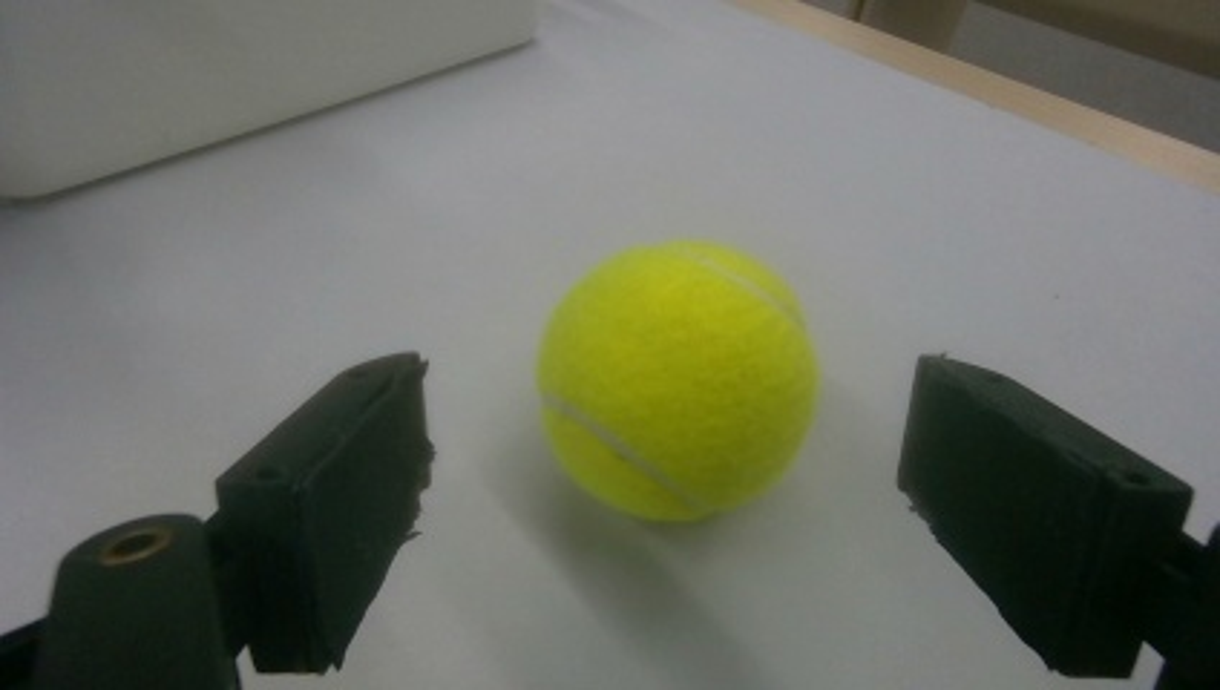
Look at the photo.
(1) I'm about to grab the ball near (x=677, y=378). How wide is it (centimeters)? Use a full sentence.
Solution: Edge to edge, the ball near (x=677, y=378) spans 6.2 centimetres.
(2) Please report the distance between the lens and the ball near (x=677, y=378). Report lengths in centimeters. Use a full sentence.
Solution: From the lens, the ball near (x=677, y=378) is about 12.7 centimetres away.
